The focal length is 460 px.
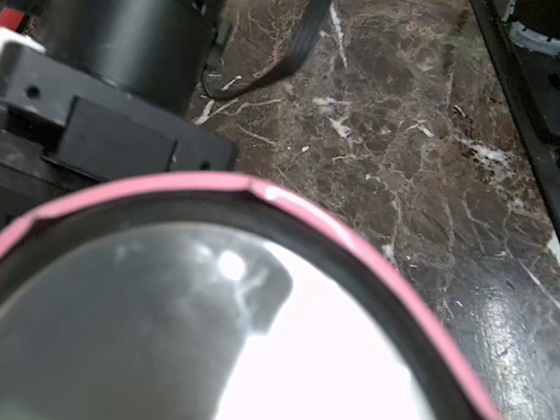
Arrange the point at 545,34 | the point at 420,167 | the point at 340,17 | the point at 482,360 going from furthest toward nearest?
the point at 340,17, the point at 545,34, the point at 420,167, the point at 482,360

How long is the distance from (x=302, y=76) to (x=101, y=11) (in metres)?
0.278

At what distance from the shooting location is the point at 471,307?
0.286 m

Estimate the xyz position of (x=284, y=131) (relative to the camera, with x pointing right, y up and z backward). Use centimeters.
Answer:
(0.0, 5.7, -35.8)

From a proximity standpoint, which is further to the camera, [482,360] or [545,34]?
[545,34]

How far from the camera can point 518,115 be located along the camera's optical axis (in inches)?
13.85

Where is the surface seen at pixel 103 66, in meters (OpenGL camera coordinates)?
(-0.050, 0.038, -0.122)

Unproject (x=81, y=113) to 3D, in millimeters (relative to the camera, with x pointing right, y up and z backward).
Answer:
(-46, 21, -99)

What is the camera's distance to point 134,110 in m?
0.105

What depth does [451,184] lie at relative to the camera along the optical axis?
0.327m

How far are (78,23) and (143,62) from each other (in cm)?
2.2

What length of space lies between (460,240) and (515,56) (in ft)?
0.489

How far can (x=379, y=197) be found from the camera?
1.063 ft

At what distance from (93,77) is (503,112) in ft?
1.050

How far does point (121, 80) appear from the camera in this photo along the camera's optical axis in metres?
0.124

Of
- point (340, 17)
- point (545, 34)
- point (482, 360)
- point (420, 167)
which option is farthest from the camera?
point (340, 17)

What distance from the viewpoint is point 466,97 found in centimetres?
36.5

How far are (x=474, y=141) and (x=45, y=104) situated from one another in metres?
0.305

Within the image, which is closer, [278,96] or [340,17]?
[278,96]

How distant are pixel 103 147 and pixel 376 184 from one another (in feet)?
0.814

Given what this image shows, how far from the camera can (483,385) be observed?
0.871 feet

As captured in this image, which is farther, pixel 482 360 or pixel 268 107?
pixel 268 107

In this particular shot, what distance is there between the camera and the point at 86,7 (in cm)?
12.2
